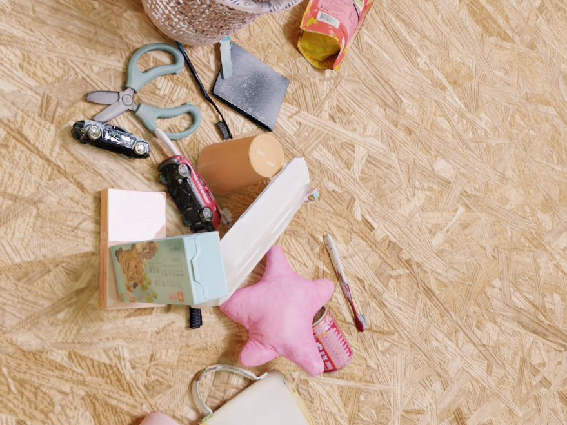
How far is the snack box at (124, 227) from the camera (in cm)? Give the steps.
Opposite edges: (133, 190), (132, 307)
Real size: about 15.6 cm
Size in pixels = sqrt((133 - 132)^2 + (307 - 190)^2) = 117 px
Focal length: about 590 px
Depth = focal length * real size / size in pixels = 590 * 15.6 / 117 = 78.7 cm
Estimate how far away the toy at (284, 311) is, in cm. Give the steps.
Opposite edges: (274, 245), (273, 359)
Real size: about 16.8 cm
Size in pixels = sqrt((274 - 273)^2 + (359 - 245)^2) = 114 px
Depth = focal length * real size / size in pixels = 590 * 16.8 / 114 = 86.9 cm
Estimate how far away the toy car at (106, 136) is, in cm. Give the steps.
Opposite edges: (72, 126), (150, 150)
Real size: about 10.5 cm
Size in pixels = sqrt((150 - 72)^2 + (150 - 126)^2) = 82 px
Depth = focal length * real size / size in pixels = 590 * 10.5 / 82 = 75.5 cm
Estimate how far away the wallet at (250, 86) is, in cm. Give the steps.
Opposite edges: (219, 69), (279, 111)
Real size: about 11.4 cm
Size in pixels = sqrt((279 - 219)^2 + (111 - 69)^2) = 73 px
Depth = focal length * real size / size in pixels = 590 * 11.4 / 73 = 92.1 cm
